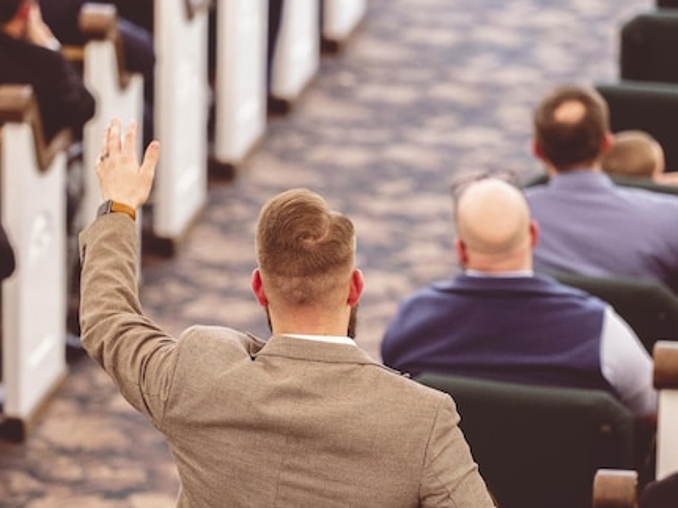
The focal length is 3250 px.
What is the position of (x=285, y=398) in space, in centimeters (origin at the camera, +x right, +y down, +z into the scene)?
(-7, 19, 431)

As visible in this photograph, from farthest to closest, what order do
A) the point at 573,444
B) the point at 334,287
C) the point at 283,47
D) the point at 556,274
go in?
the point at 283,47 → the point at 556,274 → the point at 573,444 → the point at 334,287

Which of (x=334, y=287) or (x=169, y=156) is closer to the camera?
(x=334, y=287)

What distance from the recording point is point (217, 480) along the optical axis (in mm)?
4363

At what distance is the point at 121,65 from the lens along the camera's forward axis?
32.9 ft

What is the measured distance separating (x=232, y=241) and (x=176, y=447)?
22.9ft

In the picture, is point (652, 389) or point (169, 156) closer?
point (652, 389)

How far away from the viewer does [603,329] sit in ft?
22.0

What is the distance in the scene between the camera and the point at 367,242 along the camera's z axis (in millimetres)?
11471

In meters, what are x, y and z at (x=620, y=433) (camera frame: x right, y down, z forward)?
(0.53, 0.33, 6.07)

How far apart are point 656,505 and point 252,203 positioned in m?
6.41

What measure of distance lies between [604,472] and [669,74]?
5.63 m

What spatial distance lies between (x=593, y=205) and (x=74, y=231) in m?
2.62

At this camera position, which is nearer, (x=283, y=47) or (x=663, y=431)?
(x=663, y=431)

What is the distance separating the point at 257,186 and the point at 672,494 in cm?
669

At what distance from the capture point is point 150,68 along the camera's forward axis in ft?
33.8

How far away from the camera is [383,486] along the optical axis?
167 inches

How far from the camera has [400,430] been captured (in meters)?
4.22

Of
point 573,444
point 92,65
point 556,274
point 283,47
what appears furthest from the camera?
point 283,47

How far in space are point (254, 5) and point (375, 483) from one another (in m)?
8.24

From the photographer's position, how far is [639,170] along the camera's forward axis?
29.2 feet

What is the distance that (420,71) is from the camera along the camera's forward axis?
1468cm

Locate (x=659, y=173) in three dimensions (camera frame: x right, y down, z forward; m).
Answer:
(0.90, -0.23, 9.15)
